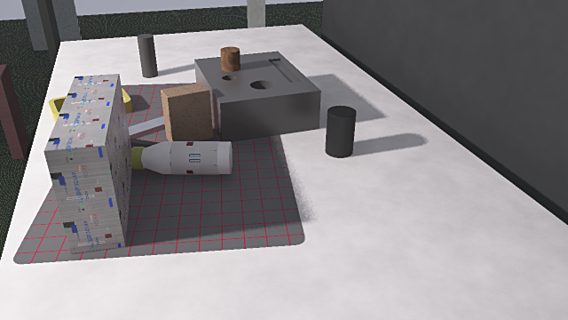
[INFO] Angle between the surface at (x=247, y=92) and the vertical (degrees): 89 degrees
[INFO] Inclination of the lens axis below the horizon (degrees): 30 degrees
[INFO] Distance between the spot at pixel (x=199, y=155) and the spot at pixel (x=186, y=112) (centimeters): 10.5 cm
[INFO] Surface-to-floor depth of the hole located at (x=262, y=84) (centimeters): 1.4 cm
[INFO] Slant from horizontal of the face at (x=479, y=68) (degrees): 90 degrees
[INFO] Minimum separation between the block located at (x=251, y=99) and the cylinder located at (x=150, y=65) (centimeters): 12.9 cm
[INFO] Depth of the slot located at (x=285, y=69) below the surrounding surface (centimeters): 0.5 cm
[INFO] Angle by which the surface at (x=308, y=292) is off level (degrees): 0 degrees
